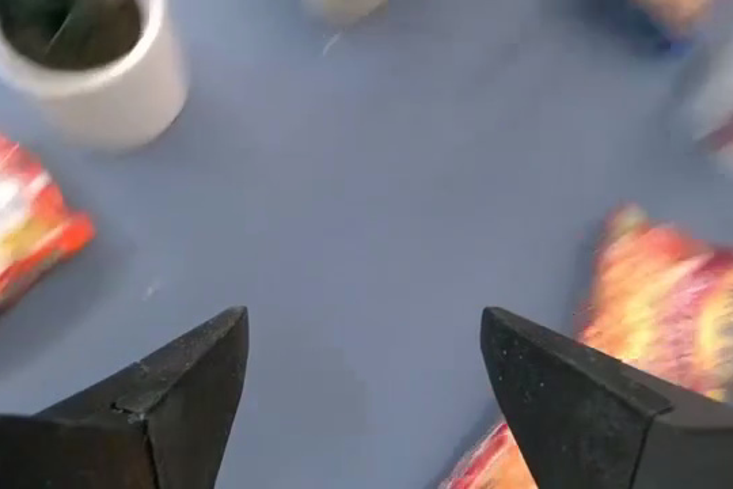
Estimate how much forward motion is left before the fingertips draw level with the light red ramen packet @ (673, 292). (in mm) Format: JSON Answer: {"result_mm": 142}
lateral offset of the light red ramen packet @ (673, 292) from the gripper fingers, in mm? Format: JSON Use signs: + is right. Answer: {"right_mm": 199}
